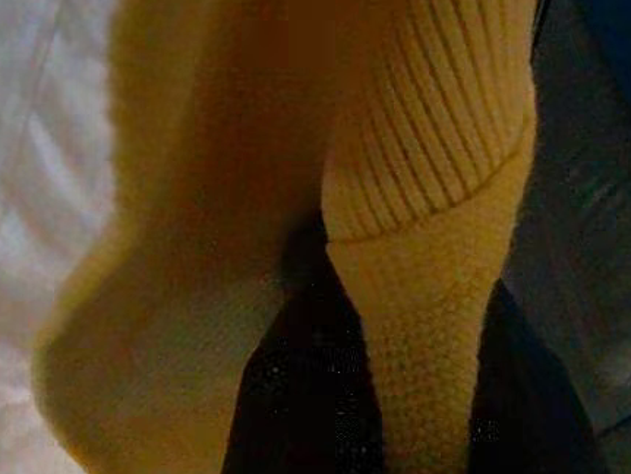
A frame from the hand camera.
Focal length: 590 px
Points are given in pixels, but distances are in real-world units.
So how far is pixel (589,255) from pixel (232,218)? Round it. -> Approx. 56 cm
Let me know the depth of pixel (169,373). Round it. -> Approx. 9 cm
For this image, determine the depth of pixel (589,255). Round it. -> Approx. 57 cm
Between pixel (426,243) and pixel (232,218), which is nearer the lens? -> Pixel (426,243)
